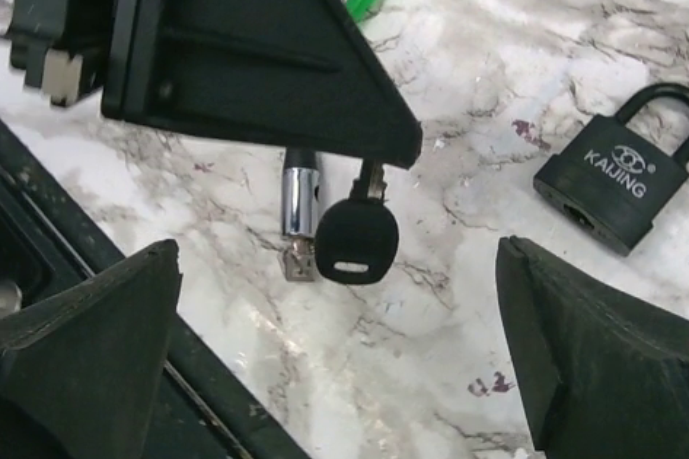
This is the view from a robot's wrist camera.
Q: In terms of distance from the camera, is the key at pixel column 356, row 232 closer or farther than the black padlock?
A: Closer.
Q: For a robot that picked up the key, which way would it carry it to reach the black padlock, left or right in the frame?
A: Right.
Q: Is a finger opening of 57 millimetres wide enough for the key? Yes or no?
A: Yes.
